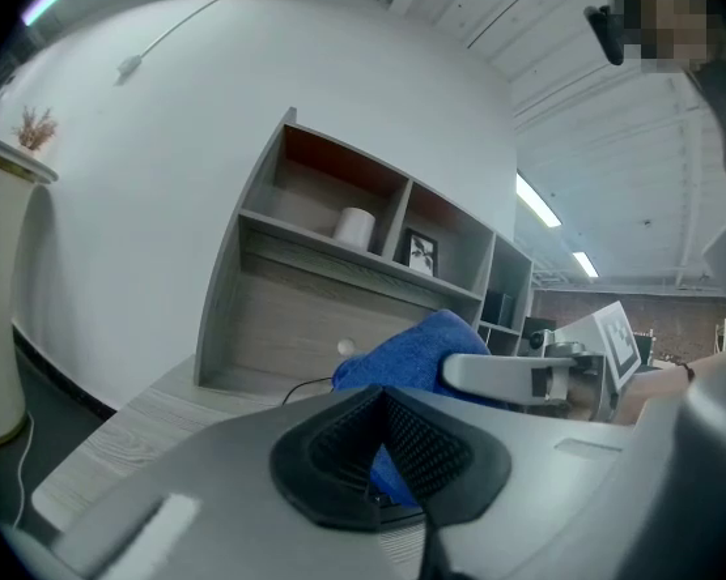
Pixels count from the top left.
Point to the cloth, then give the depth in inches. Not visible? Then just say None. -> (400, 352), 5 inches
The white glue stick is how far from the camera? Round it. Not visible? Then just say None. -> None
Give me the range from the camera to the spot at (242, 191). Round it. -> about 12 inches
